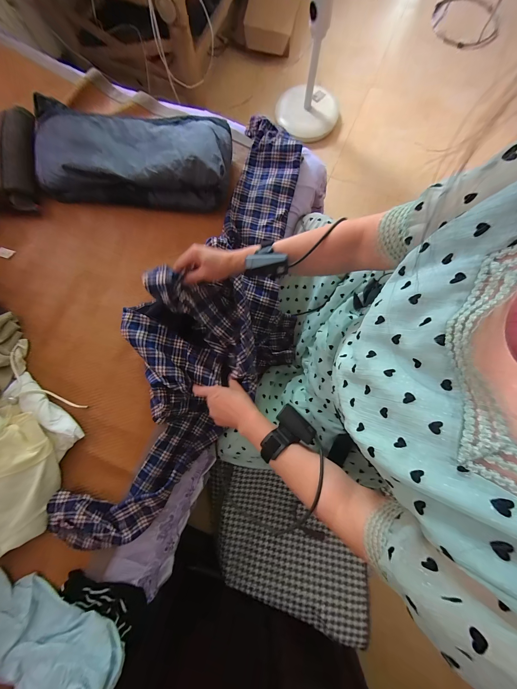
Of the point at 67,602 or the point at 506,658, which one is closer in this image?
the point at 506,658

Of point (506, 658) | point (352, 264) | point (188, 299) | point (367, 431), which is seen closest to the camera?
point (506, 658)

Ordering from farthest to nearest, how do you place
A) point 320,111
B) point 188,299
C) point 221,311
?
point 320,111 → point 221,311 → point 188,299

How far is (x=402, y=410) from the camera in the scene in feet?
0.709

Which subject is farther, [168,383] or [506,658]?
[168,383]

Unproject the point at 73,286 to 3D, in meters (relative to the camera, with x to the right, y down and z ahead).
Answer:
(-0.463, -0.144, 0.612)

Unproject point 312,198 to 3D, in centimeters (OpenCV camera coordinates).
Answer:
(14.7, -39.8, 66.7)

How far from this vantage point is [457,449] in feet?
0.574

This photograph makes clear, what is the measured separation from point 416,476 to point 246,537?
34.68 inches

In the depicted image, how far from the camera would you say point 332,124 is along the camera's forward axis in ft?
3.953

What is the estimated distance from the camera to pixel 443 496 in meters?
0.170

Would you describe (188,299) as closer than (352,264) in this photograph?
No

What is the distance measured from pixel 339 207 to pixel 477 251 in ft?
4.461

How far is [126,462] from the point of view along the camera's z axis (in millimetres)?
551

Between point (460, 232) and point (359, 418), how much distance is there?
198mm

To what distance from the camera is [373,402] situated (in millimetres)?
249

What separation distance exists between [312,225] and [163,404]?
1.835 feet

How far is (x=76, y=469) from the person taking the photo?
555mm

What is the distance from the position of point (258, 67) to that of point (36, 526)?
191.1 centimetres

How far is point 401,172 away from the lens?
1241 mm

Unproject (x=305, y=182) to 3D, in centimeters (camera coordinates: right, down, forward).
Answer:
(12.4, -42.9, 64.6)

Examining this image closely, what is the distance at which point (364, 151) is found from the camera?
1.220 meters

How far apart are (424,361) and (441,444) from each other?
0.228 feet
